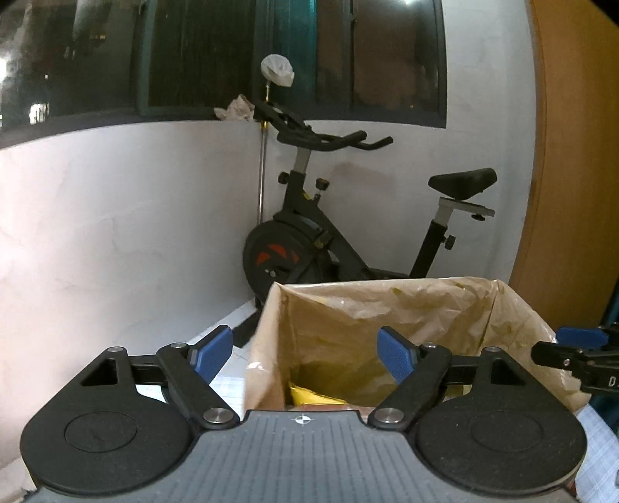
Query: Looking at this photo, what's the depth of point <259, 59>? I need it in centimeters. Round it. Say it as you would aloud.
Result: one hundred thirty-six centimetres
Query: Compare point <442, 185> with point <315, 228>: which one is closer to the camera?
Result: point <442, 185>
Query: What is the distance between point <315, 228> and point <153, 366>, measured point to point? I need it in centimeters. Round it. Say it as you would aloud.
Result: one hundred ten centimetres
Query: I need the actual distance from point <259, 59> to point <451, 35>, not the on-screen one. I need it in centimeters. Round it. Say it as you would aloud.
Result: one hundred six centimetres
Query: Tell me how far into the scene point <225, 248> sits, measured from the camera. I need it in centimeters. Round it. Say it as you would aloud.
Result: one hundred thirty-eight centimetres
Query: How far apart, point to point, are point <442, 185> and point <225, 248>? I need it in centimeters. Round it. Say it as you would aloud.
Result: one hundred one centimetres
